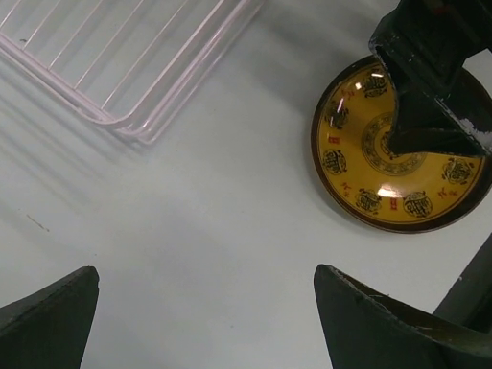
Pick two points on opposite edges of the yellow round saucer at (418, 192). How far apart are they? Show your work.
Real size ≈ 14.4 cm
Opposite edges: (317, 106), (473, 208)
Size in pixels = √((473 - 317)² + (208 - 106)²) = 186 px
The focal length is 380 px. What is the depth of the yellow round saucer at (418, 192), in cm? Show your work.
Depth = focal length · real size / size in pixels = 380 · 14.4 / 186 = 29.4 cm
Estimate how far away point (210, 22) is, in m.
0.33
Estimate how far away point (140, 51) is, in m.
0.33
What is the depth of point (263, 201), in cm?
31.8
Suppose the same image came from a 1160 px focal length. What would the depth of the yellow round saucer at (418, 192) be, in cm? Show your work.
Depth = focal length · real size / size in pixels = 1160 · 14.4 / 186 = 89.8 cm
